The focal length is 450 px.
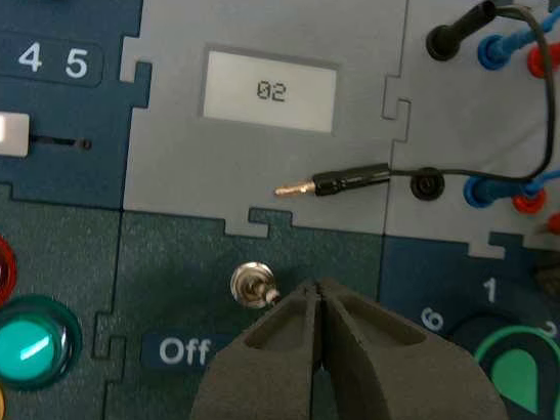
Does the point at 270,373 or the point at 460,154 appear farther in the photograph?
the point at 460,154

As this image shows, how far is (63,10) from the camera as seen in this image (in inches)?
6.34

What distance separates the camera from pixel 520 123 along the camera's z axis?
192mm

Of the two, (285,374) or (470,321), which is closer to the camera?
(285,374)

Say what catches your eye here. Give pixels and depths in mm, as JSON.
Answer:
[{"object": "top switch", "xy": [253, 284], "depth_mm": 173}]

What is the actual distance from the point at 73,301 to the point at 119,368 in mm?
30

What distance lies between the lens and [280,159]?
175mm

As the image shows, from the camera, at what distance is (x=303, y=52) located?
0.176 metres

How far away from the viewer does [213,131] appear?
0.559ft

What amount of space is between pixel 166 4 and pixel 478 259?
163mm

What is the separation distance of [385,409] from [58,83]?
15.3 centimetres

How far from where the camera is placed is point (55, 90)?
16.1 cm

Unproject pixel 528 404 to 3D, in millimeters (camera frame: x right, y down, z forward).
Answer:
(98, 76, 169)

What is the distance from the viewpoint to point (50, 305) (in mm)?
159

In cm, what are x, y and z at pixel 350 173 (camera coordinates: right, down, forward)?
(2.8, -1.4, 17.3)

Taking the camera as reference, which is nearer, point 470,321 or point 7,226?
point 7,226

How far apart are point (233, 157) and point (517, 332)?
0.130m

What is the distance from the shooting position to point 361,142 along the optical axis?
0.180m
